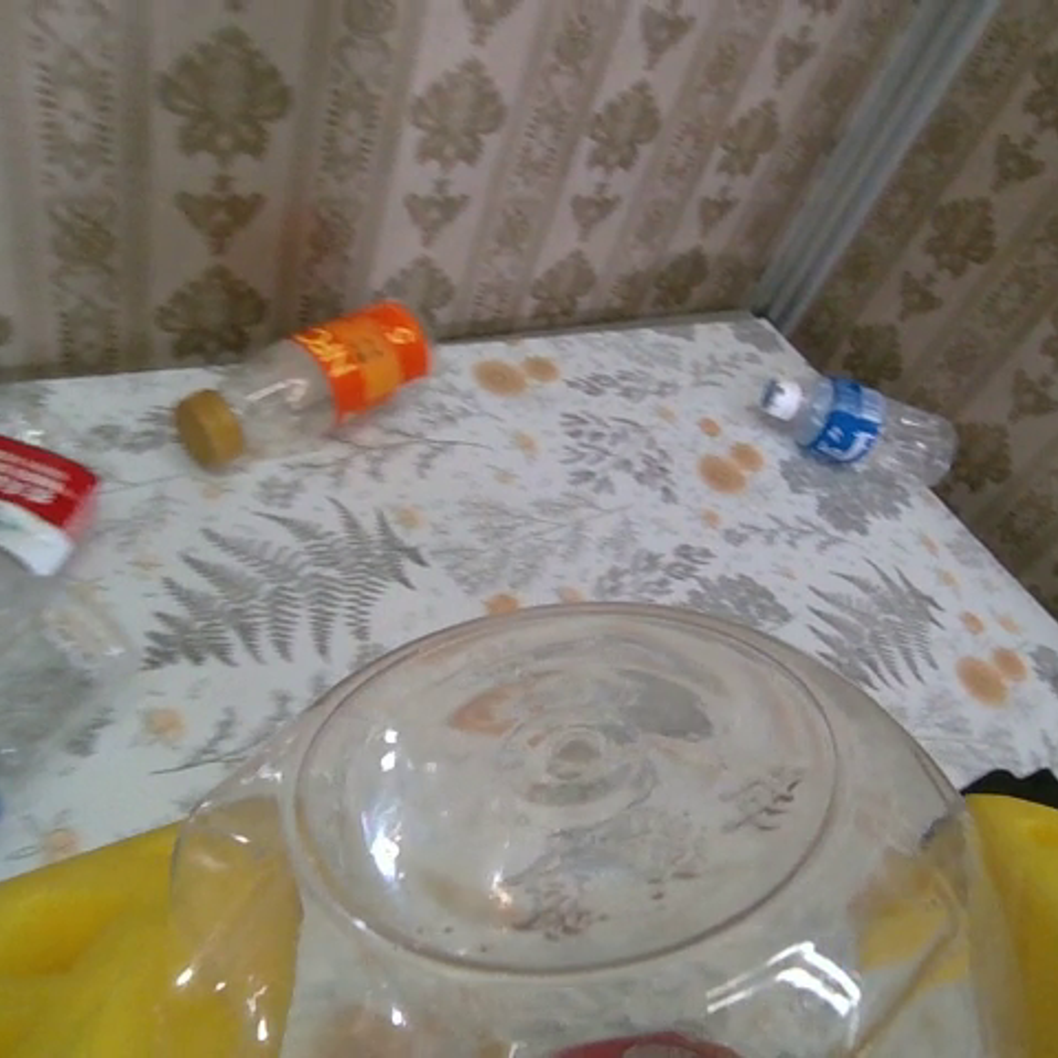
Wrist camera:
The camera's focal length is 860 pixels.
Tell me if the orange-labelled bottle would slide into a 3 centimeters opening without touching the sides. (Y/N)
N.
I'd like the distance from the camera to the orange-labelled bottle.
48.8 centimeters.
